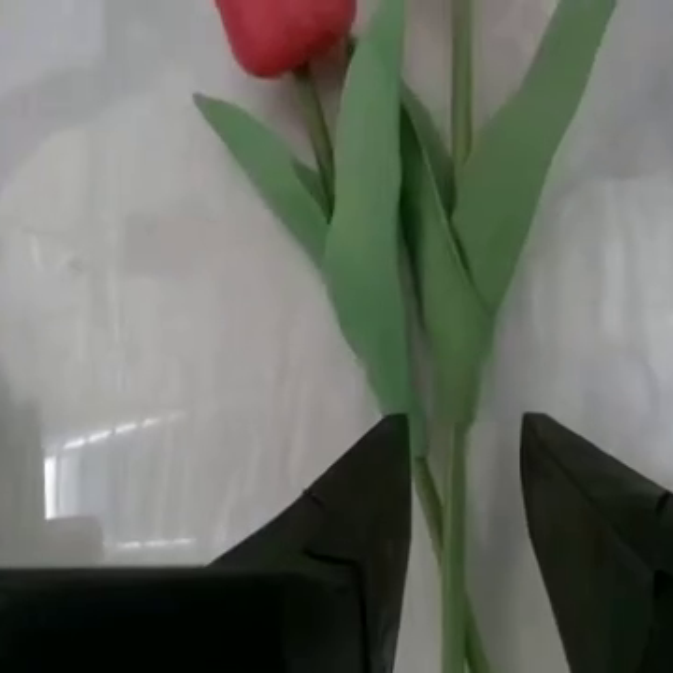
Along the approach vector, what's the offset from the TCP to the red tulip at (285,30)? 5.6 centimeters
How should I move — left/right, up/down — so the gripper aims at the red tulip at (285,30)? Left by 3.9 centimeters and up by 7.4 centimeters
